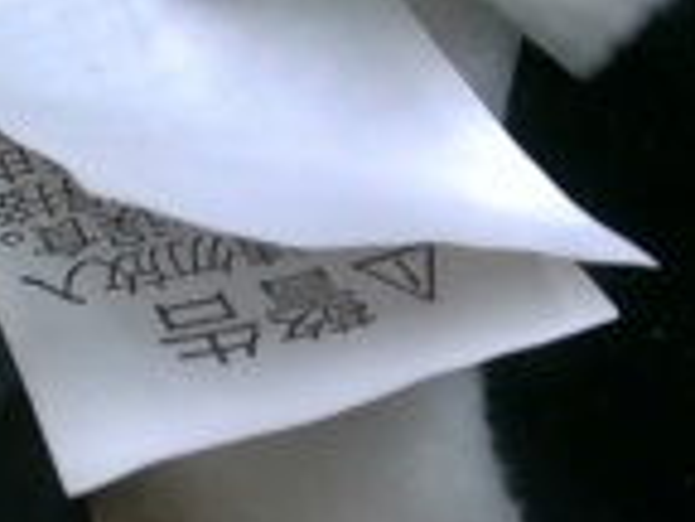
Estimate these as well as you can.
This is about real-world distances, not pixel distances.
The point at x=653, y=418 lies at a distance from the point at x=460, y=118 of about 1.5 inches.
The point at x=446, y=335 is at a depth of 3.5 inches.
Relative to the camera, the point at x=229, y=331 sits at a depth of 3.6 inches.
The camera sees the point at x=103, y=360 at a depth of 3.6 inches.
Going straight from the point at x=103, y=360 to the point at x=98, y=466 covers 0.4 inches.
The point at x=98, y=466 appears at a camera distance of 3.4 inches.
